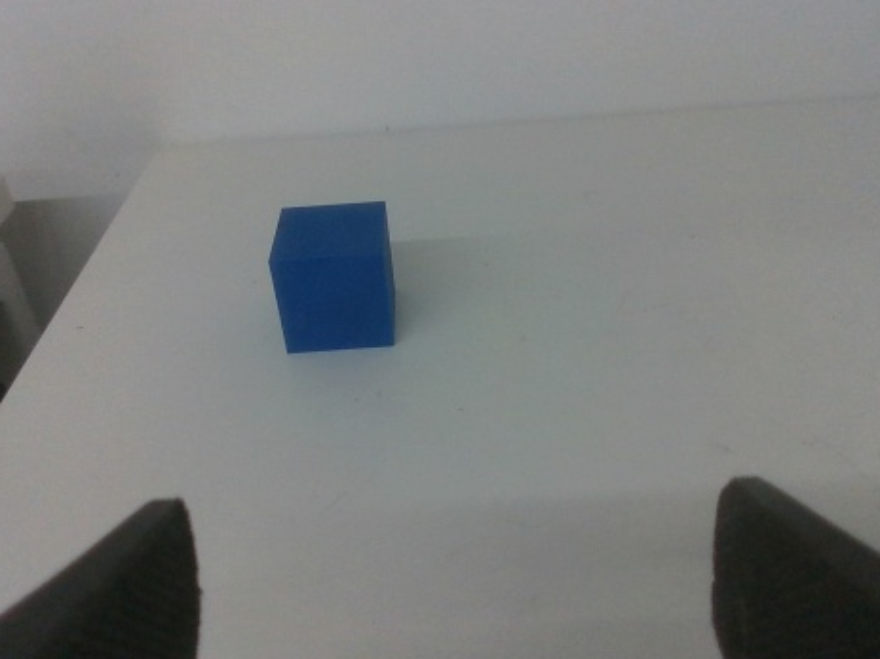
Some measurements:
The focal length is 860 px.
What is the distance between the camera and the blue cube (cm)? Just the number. 36.6
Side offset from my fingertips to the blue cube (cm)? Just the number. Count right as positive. -4.7
